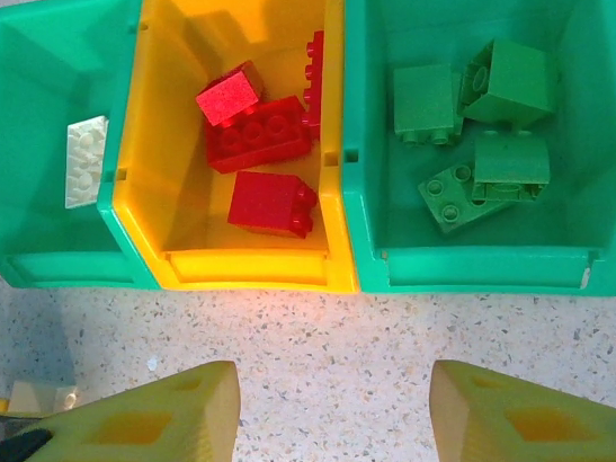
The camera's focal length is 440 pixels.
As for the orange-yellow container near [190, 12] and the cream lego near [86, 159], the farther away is the cream lego.
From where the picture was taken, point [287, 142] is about two hundred sixty-three millimetres away.
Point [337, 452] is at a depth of two hundred forty-eight millimetres.
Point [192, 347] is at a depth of two hundred eighty-nine millimetres.
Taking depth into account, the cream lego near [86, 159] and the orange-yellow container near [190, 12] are one hundred twenty-eight millimetres apart.
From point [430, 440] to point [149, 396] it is two hundred one millimetres.
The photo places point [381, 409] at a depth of two hundred forty-five millimetres.
